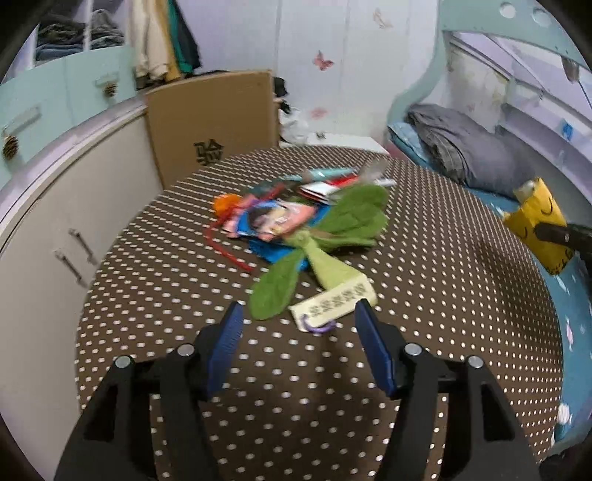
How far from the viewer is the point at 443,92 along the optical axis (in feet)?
3.591

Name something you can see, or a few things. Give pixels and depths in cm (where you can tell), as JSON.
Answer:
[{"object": "cardboard box", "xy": [211, 126], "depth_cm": 63.7}, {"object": "orange cap", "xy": [226, 202], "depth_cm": 22.5}, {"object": "red cord", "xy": [225, 253]}, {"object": "purple ring", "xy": [320, 330]}]

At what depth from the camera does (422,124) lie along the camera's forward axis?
1.073m

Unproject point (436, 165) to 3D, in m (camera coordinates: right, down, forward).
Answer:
(0.746, -0.439, 1.002)

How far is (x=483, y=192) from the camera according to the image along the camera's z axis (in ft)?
3.022

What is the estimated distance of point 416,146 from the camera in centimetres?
114.2

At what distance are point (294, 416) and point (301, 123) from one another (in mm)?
1279

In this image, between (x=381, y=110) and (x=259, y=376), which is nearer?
(x=259, y=376)

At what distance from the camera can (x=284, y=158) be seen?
334mm

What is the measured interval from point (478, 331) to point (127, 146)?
2.873 ft

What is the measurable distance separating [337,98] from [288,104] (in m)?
0.342

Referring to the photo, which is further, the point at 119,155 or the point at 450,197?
the point at 119,155

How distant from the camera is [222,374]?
7.5cm

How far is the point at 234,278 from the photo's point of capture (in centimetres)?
17.8

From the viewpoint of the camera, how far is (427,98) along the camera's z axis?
3.748ft

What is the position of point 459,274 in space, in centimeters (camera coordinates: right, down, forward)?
(16.3, 2.7, 18.5)

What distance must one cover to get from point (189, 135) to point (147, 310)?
2.304ft

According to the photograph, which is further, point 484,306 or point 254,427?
point 484,306
